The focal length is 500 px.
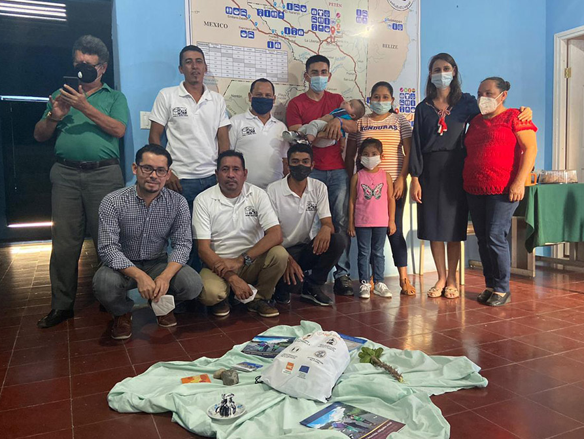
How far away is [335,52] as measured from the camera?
4.11m

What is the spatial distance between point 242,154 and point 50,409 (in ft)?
6.59

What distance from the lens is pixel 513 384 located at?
2.00 m

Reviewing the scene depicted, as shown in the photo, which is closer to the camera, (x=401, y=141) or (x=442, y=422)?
(x=442, y=422)

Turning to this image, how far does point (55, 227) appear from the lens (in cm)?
301

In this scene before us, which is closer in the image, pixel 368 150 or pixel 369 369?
pixel 369 369

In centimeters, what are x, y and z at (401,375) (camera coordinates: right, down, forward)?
(44, 63, 202)

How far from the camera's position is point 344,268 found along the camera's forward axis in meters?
3.82

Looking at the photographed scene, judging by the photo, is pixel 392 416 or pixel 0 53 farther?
pixel 0 53

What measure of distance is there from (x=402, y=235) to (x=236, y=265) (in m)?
1.37

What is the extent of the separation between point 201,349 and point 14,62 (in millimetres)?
7097

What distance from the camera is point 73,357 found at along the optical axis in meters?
2.43

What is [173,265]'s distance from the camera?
275cm

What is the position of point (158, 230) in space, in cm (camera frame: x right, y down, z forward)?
(-76, 7, 285)

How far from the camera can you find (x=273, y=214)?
3.17m

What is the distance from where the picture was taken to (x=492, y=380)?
2.05 meters

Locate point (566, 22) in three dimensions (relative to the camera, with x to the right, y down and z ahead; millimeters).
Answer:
(2611, -1873, 4804)

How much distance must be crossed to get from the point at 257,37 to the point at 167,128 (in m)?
1.09

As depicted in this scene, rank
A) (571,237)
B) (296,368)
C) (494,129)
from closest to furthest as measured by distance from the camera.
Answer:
1. (296,368)
2. (494,129)
3. (571,237)

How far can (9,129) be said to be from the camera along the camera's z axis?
786 centimetres

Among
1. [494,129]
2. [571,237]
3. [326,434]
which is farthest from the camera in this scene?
[571,237]

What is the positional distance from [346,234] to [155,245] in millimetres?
1401

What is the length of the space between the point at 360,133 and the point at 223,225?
1.28 metres
